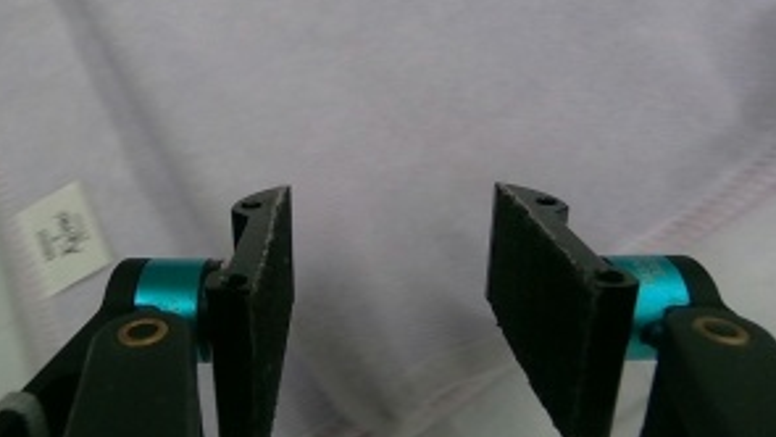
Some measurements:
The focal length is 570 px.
1. Determine the physical width of the label.
2.0 cm
